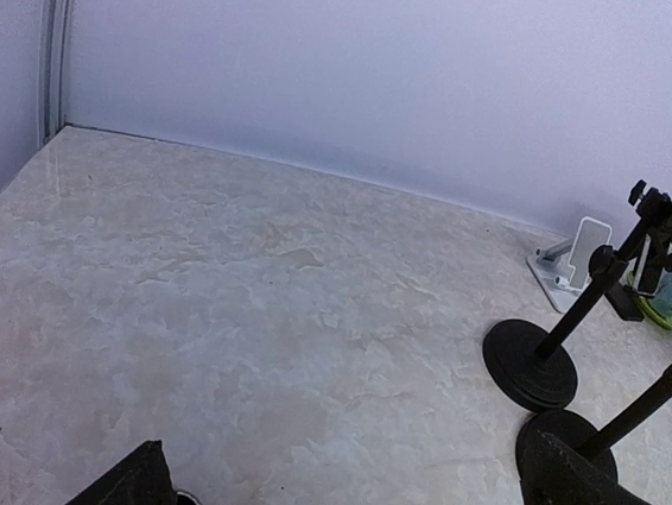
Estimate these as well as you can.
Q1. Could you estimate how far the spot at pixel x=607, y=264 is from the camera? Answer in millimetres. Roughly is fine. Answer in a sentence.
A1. The depth is 287 mm.

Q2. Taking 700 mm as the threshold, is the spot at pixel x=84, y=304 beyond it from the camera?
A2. no

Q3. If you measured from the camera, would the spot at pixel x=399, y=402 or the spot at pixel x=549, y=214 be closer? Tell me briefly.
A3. The spot at pixel x=399, y=402.

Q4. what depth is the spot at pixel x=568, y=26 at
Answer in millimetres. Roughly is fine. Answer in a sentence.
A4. Its depth is about 485 mm.

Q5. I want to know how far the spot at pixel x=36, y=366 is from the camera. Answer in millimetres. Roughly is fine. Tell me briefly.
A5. Roughly 228 mm.

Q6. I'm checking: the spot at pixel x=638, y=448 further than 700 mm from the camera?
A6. no

